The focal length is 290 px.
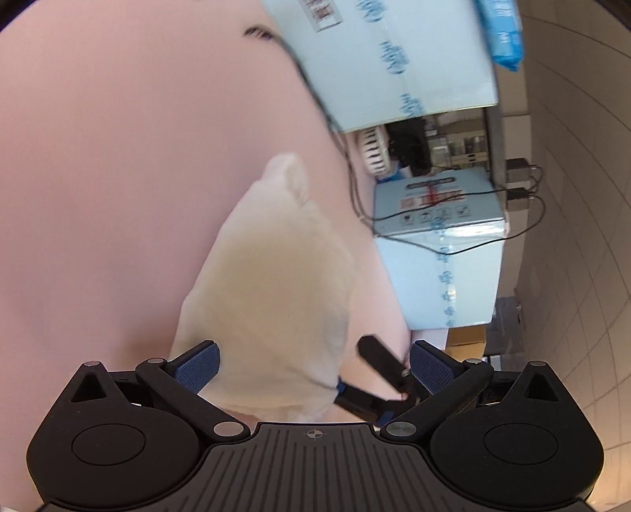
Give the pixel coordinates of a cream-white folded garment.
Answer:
(271, 284)

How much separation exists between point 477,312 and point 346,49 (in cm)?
74.2

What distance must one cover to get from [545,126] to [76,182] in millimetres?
4320

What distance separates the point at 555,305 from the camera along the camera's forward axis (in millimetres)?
3279

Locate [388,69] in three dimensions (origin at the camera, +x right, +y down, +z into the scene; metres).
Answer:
(0.102, -0.286, 0.336)

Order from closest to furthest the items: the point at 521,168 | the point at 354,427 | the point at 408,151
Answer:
1. the point at 354,427
2. the point at 521,168
3. the point at 408,151

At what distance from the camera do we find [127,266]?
0.422 feet

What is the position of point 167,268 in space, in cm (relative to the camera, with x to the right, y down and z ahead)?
(-8.4, -0.2, 15.2)

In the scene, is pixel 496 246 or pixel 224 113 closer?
pixel 224 113

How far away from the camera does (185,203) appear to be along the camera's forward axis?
16.9cm

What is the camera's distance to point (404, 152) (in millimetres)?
872

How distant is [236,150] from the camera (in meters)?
0.221

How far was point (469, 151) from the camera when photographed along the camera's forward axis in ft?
11.108

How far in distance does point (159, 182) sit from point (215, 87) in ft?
0.361

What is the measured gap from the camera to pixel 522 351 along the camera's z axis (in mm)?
4669

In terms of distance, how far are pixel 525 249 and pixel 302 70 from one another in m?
5.657

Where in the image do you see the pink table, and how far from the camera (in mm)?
(118, 158), 124 mm

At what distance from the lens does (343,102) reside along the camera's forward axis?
0.393 meters

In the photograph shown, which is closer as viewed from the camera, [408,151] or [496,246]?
[496,246]
